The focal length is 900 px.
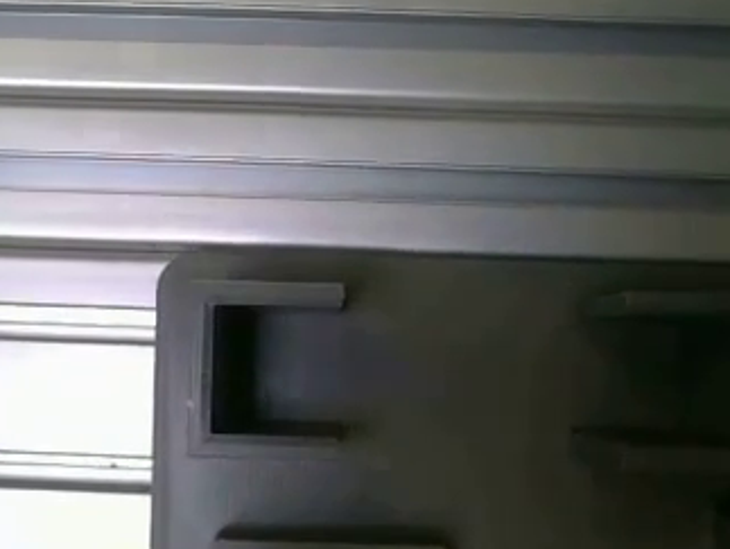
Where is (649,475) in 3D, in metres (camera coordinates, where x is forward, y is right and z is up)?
(0.230, 0.073, -0.052)

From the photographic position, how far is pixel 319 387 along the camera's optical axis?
0.745ft

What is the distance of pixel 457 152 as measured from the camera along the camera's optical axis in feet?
0.79

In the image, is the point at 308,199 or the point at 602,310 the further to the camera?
the point at 308,199

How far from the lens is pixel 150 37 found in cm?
24.0

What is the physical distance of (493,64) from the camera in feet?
0.80

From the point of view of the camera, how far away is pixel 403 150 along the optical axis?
0.787 ft

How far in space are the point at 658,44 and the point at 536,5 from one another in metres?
0.03

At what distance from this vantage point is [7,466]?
230 millimetres

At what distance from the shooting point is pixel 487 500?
227mm

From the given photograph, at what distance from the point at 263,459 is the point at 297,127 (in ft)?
0.29

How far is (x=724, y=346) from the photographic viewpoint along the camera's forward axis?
0.21m

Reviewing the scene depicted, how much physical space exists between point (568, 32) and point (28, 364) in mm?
167

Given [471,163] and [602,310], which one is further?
[471,163]

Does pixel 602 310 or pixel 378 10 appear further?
pixel 378 10

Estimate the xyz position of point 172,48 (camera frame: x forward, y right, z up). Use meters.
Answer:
(0.239, -0.051, 0.059)

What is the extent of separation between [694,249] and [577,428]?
56 millimetres

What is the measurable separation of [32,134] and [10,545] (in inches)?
4.32

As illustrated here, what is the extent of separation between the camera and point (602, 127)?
0.24m

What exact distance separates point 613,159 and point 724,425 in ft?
0.25

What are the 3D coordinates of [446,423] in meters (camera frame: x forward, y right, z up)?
(0.228, 0.021, -0.038)
